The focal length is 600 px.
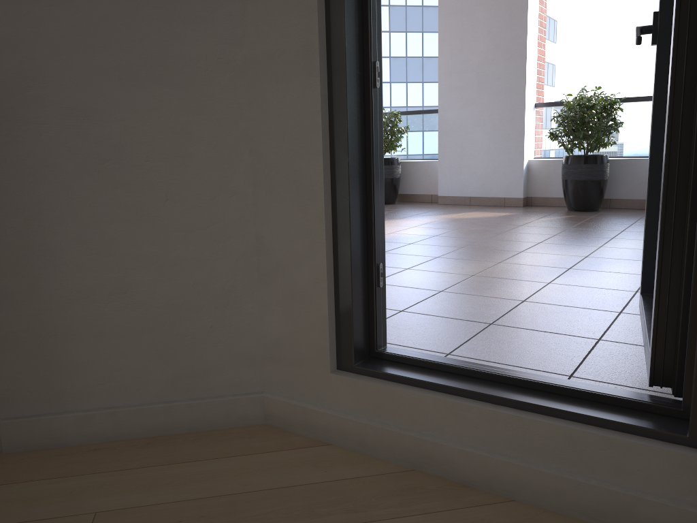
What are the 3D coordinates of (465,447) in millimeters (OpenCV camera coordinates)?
(275, 439, 1424)

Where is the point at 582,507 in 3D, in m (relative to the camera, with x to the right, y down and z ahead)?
(0.50, 0.52, 1.28)

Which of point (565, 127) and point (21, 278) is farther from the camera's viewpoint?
point (565, 127)

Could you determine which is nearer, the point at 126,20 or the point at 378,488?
the point at 378,488

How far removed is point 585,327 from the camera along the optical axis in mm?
2286

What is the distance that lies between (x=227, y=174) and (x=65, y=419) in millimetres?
809

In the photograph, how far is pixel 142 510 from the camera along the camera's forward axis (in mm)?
1371

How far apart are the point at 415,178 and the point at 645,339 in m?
5.88

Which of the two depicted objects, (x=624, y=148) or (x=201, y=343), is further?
(x=624, y=148)

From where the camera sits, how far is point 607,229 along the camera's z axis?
4765mm

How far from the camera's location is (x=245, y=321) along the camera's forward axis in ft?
5.68

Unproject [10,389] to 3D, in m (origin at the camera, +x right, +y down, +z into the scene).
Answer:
(-0.92, 0.35, 1.64)

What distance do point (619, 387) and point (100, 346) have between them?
1470 mm

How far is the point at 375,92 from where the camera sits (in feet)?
5.15

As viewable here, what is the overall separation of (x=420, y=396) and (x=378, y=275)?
1.16 ft

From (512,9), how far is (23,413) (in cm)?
605

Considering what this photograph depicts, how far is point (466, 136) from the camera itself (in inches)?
265

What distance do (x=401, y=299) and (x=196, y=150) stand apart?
1415 mm

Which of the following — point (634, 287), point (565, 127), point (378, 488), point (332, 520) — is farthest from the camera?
point (565, 127)

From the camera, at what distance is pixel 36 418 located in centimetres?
165

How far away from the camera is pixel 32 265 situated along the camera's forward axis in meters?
1.59

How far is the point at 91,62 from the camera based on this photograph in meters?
1.53

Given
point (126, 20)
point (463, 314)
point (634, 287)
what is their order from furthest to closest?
point (634, 287) → point (463, 314) → point (126, 20)
